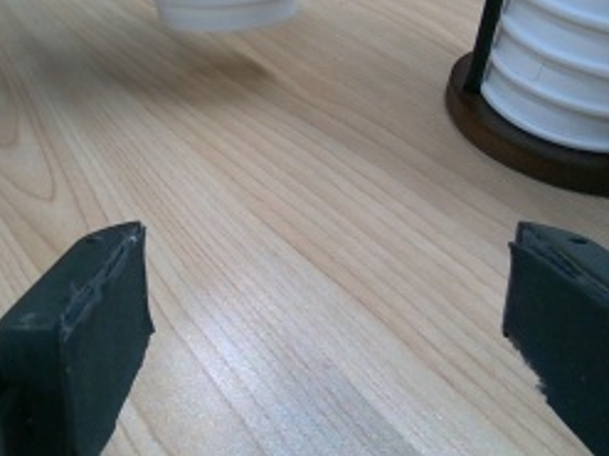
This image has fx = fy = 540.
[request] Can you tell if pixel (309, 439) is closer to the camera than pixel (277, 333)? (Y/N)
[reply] Y
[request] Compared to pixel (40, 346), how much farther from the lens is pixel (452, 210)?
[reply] around 12.9 centimeters
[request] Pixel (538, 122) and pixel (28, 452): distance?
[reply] around 19.5 centimeters
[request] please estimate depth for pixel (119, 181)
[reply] around 19.1 centimeters
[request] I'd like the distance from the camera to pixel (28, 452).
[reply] around 6.5 centimeters
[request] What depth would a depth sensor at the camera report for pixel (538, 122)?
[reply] around 20.3 centimeters
